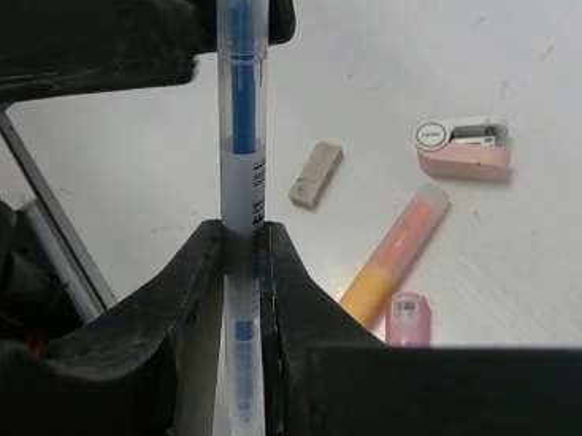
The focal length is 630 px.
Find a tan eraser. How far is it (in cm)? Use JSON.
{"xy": [317, 172], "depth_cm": 47.7}
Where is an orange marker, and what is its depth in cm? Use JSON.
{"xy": [363, 302], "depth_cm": 40.2}
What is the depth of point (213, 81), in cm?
58.2
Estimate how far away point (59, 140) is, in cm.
60.6
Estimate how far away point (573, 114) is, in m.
0.446
